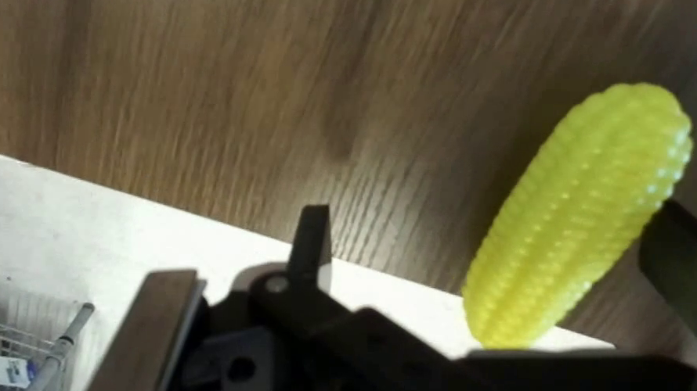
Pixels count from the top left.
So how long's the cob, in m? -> 0.09 meters
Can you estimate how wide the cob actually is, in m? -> 0.03 meters
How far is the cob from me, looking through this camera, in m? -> 0.15 meters
